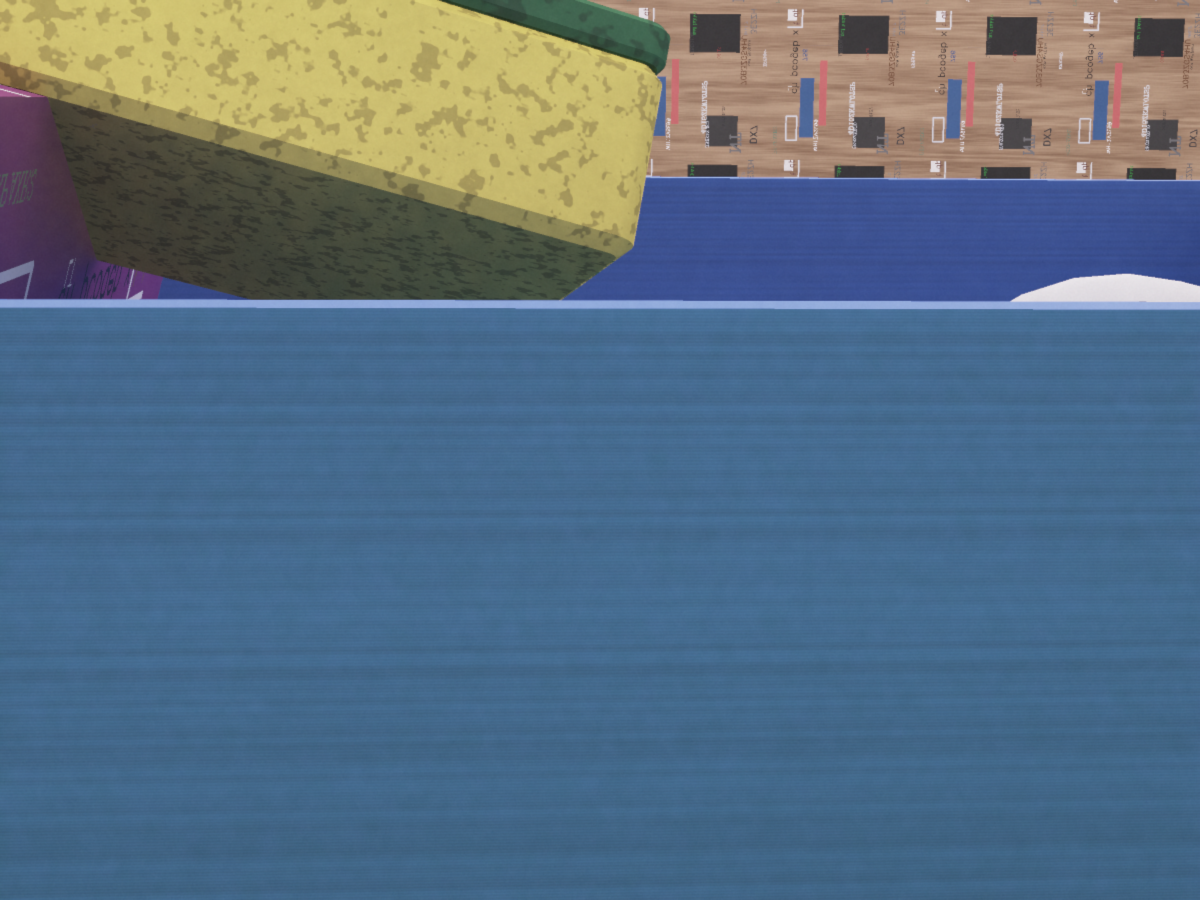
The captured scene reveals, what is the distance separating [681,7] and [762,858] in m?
3.734

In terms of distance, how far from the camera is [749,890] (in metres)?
0.176

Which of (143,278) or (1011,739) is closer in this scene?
(1011,739)

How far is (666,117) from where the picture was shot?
3.837 meters

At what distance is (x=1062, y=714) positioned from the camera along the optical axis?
0.175m

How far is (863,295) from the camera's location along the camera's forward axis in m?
0.464

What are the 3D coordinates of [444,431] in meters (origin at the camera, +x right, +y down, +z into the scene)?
(-0.013, -0.002, 0.167)

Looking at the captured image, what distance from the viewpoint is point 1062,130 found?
12.659 feet

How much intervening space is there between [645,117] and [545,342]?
0.111 meters

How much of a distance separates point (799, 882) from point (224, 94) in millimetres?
130

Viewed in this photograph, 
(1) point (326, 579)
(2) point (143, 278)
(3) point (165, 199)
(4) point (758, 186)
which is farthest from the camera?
(4) point (758, 186)

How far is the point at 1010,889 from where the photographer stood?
17.7cm

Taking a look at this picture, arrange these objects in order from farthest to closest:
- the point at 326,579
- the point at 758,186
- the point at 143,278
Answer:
the point at 758,186 → the point at 143,278 → the point at 326,579

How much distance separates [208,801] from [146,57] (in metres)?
0.113

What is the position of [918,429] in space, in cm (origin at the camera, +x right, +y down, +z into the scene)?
(2.7, -0.2, 16.9)

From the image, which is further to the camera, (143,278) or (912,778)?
(143,278)

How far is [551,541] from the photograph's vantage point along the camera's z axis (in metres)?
0.169

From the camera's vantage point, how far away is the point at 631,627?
171 millimetres

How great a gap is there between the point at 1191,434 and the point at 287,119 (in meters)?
0.129

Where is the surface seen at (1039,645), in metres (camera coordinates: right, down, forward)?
(0.038, 0.017, 0.173)

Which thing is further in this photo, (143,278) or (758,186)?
(758,186)

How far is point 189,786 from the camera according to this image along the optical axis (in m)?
0.171

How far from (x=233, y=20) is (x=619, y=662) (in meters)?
0.120
